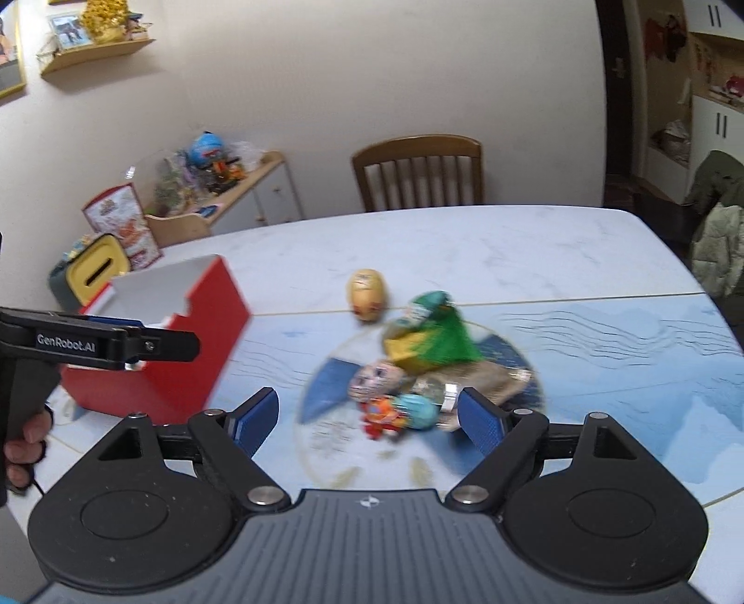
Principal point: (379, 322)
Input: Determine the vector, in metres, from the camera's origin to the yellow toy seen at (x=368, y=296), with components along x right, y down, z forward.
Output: -0.001, -0.016, 0.411
